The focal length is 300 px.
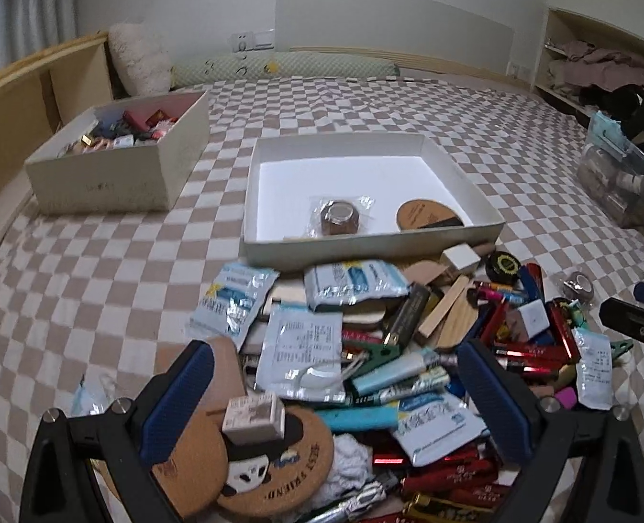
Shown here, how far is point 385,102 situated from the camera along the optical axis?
76.4 centimetres

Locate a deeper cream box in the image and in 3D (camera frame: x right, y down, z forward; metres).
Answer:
(112, 179), at (-0.311, -0.119, 0.342)

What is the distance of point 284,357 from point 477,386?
0.533ft

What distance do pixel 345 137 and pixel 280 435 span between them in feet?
1.523

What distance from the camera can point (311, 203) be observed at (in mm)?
371

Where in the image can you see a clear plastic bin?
(624, 179)

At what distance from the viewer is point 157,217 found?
1.258 ft

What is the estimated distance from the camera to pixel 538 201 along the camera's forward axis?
44.4cm

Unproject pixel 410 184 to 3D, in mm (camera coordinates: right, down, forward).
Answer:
(143, -125, 453)

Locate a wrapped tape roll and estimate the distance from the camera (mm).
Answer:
[340,216], 345 mm

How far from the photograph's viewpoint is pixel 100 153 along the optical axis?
0.308m

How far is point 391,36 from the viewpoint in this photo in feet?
3.149

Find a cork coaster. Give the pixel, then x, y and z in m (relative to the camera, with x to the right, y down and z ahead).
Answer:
(426, 214), at (0.142, -0.064, 0.380)

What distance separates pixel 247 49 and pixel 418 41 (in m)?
0.737

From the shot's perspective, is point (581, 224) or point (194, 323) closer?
point (194, 323)

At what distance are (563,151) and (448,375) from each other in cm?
89.8

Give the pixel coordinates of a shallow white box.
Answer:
(260, 237)

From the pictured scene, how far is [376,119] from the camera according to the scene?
25.40 inches

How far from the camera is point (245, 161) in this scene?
0.502 meters

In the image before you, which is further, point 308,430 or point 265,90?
point 265,90

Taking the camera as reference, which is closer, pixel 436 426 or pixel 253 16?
pixel 436 426

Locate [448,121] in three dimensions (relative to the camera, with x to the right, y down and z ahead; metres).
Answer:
(0.342, -0.385, 0.686)
